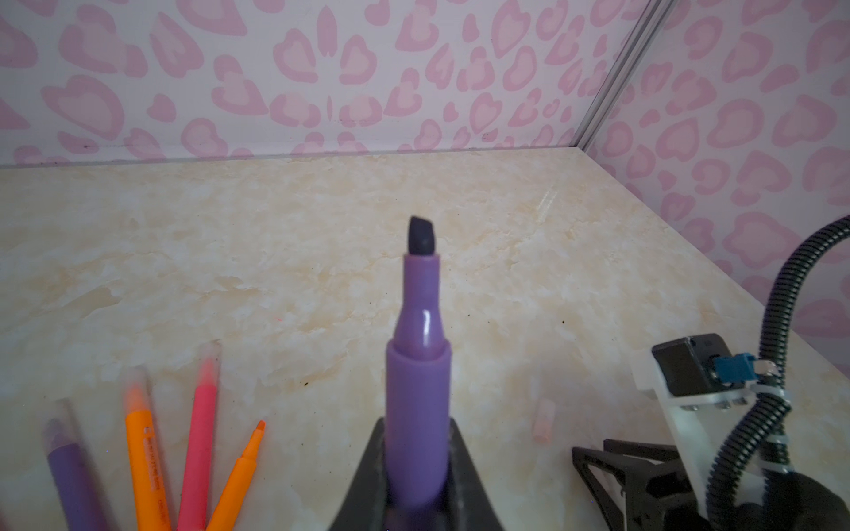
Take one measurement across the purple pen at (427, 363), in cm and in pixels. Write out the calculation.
Actual size ≈ 1.3 cm
Endpoints: (386, 363), (450, 364)
Size in the image = sqrt((450 - 386)^2 + (364 - 363)^2) = 64 px
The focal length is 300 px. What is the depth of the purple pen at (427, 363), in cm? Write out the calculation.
Distance from the camera = focal length * actual size / size in the image = 300 * 1.3 / 64 = 6.1 cm
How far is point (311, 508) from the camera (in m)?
0.218
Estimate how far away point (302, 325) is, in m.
0.307
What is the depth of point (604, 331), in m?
0.371
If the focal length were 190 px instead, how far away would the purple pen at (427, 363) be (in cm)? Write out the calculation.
Distance from the camera = focal length * actual size / size in the image = 190 * 1.3 / 64 = 3.9 cm
